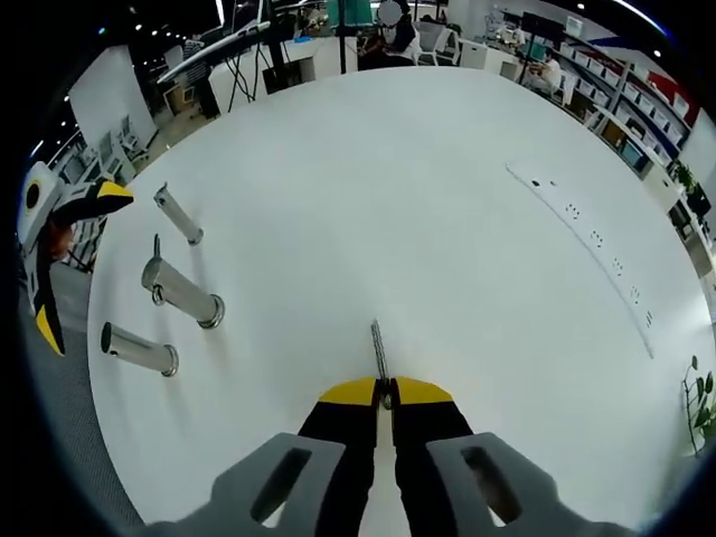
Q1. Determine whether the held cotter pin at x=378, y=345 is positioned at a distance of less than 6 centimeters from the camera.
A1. nope

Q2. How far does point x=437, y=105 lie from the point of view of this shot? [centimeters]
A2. approx. 29.5 centimeters

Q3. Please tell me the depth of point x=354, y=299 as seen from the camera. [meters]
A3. approx. 0.147 meters

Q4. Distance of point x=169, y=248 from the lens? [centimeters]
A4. approx. 17.1 centimeters

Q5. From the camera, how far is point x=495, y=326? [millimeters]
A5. approx. 136 millimeters

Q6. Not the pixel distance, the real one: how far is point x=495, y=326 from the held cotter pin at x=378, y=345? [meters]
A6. approx. 0.076 meters

